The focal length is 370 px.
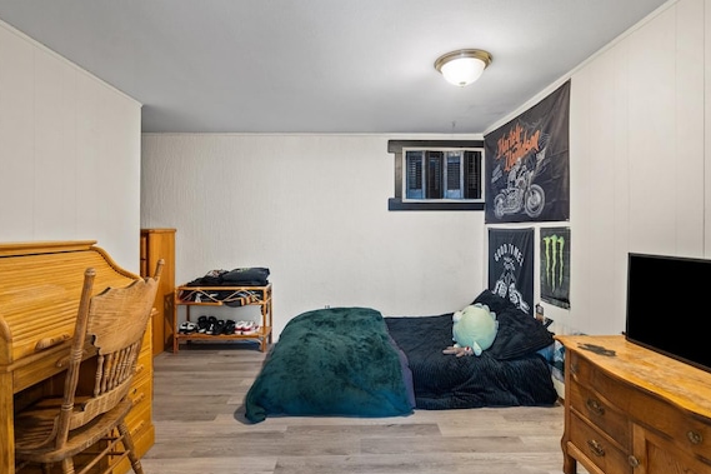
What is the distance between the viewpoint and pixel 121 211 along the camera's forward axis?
3.13m

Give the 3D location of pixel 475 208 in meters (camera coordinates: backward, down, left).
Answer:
(-4.37, -0.34, -1.43)

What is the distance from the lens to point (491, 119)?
149 inches

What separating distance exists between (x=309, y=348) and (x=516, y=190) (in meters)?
2.35

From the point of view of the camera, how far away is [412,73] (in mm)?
2628

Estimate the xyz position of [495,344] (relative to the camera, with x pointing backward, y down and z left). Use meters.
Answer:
(-2.92, 0.86, -1.12)

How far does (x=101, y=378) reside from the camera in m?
1.56

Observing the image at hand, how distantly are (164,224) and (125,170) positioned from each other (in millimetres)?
1279

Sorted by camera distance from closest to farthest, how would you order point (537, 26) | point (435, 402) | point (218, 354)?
point (537, 26) → point (435, 402) → point (218, 354)

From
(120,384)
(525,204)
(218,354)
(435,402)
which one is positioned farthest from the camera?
(218,354)

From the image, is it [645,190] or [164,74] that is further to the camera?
[164,74]

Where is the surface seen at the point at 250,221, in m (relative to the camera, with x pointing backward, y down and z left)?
(-4.38, -0.18, 1.23)

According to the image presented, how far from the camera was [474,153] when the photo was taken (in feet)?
14.3

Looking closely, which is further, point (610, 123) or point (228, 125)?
point (228, 125)

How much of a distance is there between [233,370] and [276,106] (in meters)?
2.46

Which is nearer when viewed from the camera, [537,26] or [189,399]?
[537,26]

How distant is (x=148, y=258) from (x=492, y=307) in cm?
351

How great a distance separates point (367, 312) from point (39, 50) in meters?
3.28

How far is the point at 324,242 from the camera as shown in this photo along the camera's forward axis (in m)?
4.40

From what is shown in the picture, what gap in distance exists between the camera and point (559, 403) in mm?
2701

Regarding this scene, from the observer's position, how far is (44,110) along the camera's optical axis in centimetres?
236

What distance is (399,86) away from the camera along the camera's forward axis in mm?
2895

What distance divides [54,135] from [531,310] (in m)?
3.84
